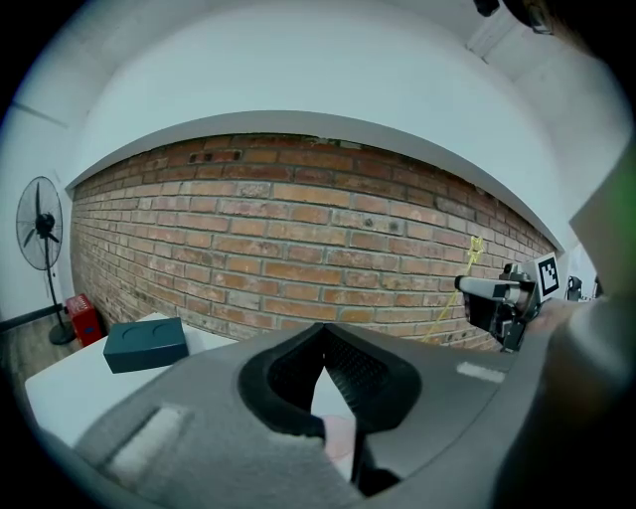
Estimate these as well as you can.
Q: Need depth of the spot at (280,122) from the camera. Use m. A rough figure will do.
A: 0.31 meters
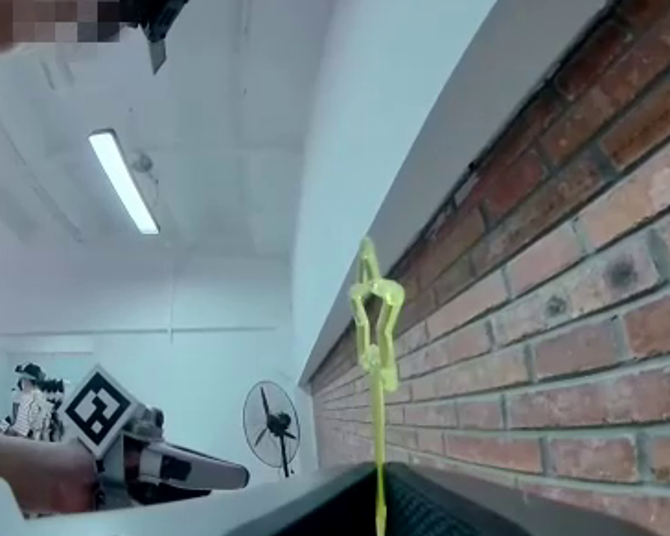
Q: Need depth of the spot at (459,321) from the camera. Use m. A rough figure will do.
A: 0.44 meters
